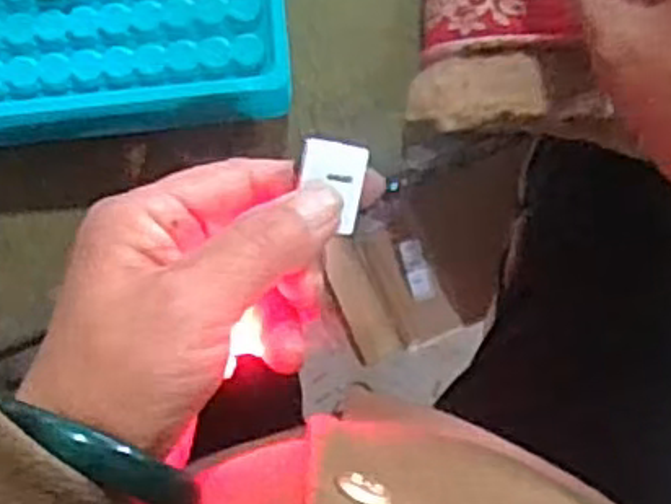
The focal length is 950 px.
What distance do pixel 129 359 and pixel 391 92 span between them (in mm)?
167

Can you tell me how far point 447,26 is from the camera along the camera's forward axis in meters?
0.356

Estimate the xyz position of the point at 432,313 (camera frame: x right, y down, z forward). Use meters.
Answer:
(0.087, 0.058, 0.882)

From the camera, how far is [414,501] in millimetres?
253

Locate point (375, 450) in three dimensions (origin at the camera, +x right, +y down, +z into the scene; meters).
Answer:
(0.011, 0.057, 0.271)

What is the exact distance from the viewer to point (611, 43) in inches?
11.83

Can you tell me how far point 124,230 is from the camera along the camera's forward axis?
0.274 metres

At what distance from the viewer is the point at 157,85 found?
34.1cm

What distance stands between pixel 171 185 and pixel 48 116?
7.6cm

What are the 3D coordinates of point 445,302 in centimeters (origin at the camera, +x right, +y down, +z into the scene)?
(9.9, 4.8, 88.1)

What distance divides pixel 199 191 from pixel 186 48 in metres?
0.073

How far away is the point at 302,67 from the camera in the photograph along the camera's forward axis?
0.374 meters

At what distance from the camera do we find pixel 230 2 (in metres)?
0.341

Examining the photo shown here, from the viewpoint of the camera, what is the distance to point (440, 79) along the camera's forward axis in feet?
1.152

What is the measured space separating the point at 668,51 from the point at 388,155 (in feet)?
0.360

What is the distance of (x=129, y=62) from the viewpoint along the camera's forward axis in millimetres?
338
